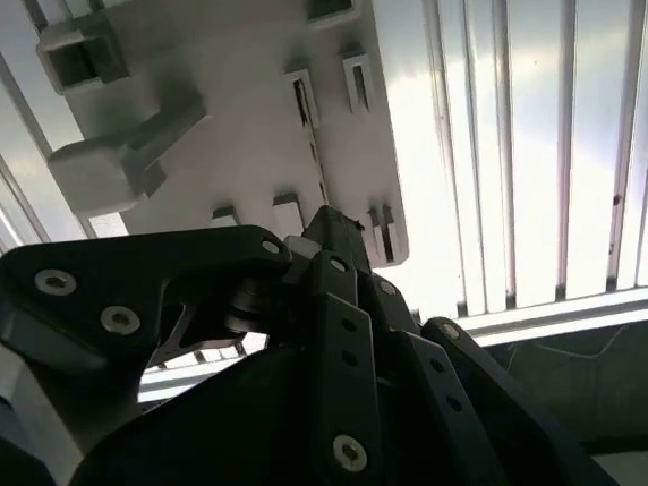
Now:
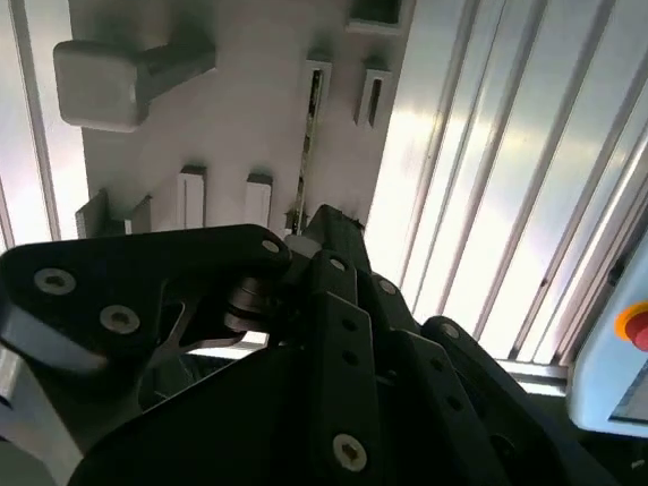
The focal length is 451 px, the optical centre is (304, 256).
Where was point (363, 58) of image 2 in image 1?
[338, 50]
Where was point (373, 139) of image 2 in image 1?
[375, 122]
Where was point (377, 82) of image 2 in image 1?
[357, 68]
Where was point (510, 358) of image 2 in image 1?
[608, 289]
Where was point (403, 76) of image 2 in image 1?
[384, 49]
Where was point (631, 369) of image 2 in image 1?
out of view
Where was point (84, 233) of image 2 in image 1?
hidden
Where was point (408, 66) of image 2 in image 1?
[384, 38]
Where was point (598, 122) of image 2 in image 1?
[612, 8]
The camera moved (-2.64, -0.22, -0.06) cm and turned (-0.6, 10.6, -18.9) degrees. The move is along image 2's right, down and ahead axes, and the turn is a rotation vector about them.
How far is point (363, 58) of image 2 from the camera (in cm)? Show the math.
Match in image 1: (338, 50)
Lens distortion: small
Without the rotation = (338, 50) rotated by (0.6, -10.6, 18.9) degrees = (321, 55)
Parallax in x = 321 - 363 = -42 px
Pixels from centre = 321 - 304 = 17 px
Depth = (focal length * move right - pixels from centre * move ahead) / parallax = (451 * (-2.64) - 17 * (-0.06)) / (-42) = (-1190.64 - (-1.02)) / (-42) = -1189.62 / (-42) = 28.3 cm
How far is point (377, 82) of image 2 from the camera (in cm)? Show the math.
Match in image 1: (357, 68)
Lens distortion: small
Without the rotation = (357, 68) rotated by (0.6, -10.6, 18.9) degrees = (333, 79)
Parallax in x = 333 - 377 = -44 px
Pixels from centre = 333 - 304 = 29 px
Depth = (focal length * move right - pixels from centre * move ahead) / parallax = (451 * (-2.64) - 29 * (-0.06)) / (-44) = (-1190.64 - (-1.74)) / (-44) = -1188.9 / (-44) = 27.0 cm
